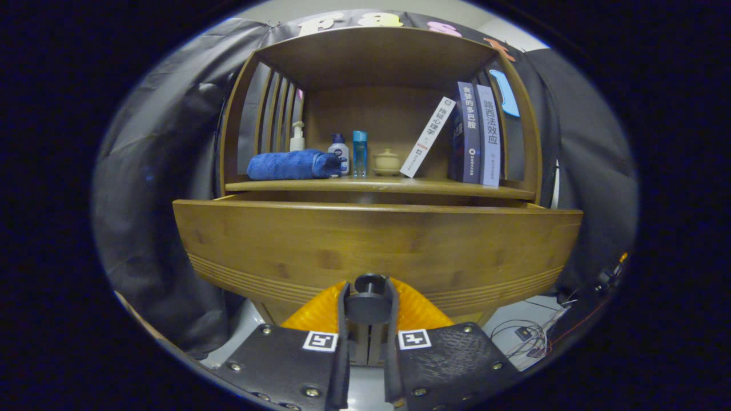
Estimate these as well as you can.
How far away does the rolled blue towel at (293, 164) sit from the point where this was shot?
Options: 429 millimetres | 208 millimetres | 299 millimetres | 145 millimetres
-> 299 millimetres
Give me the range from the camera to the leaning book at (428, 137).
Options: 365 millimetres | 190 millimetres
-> 365 millimetres
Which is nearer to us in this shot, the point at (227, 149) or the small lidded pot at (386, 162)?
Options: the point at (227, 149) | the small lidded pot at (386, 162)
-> the point at (227, 149)
